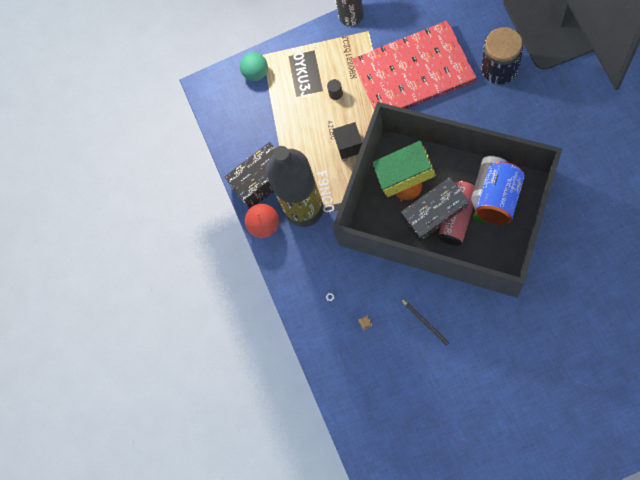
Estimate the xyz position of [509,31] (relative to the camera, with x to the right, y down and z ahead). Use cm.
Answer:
(41.1, -45.3, 183.5)

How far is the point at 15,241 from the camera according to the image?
262.6 cm

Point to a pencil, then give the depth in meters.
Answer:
[425, 322], 1.772 meters

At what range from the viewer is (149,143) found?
2.67 metres

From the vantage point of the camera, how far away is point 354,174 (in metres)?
1.77

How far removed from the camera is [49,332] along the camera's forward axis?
2521 millimetres

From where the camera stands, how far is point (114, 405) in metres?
2.43

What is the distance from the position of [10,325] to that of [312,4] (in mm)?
1385

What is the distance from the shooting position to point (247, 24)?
276.2 centimetres

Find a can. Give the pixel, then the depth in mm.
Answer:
(500,193), 1675 mm

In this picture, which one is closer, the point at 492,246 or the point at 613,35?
the point at 613,35

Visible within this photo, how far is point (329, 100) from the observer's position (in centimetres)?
196.8

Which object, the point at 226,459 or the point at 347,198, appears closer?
the point at 347,198

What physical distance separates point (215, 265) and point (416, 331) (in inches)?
35.87

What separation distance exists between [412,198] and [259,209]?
333mm

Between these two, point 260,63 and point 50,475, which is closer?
point 260,63

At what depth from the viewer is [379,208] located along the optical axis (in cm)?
186.8

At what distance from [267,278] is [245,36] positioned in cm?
117.2

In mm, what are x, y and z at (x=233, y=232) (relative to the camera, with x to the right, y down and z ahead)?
(-261, -23, 2546)
